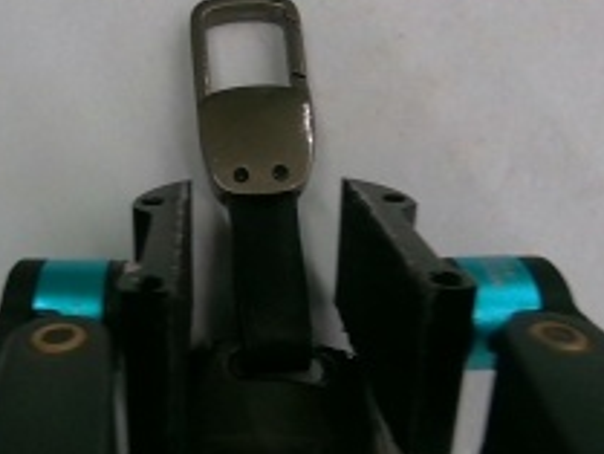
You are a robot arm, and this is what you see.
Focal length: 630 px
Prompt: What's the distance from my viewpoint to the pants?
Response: Not in the image.

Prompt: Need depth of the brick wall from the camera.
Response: Not in frame.

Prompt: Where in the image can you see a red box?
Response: Not in view.

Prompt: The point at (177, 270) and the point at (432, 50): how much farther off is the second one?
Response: Approx. 56 mm.

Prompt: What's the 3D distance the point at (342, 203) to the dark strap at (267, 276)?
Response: Approx. 15 mm.

